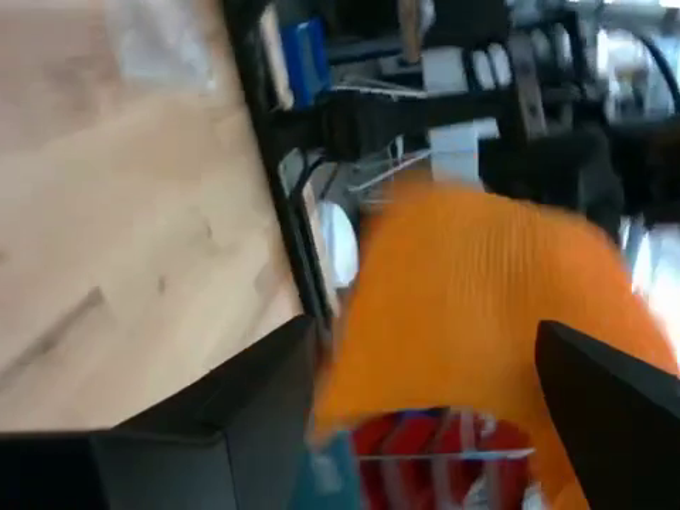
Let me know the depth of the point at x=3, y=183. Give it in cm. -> 26.4
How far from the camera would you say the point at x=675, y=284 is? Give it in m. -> 3.507
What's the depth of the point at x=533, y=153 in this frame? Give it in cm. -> 21.2
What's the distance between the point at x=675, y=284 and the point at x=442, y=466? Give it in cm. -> 244.7
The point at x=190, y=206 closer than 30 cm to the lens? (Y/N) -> N.
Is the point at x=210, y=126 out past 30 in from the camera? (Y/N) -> N.
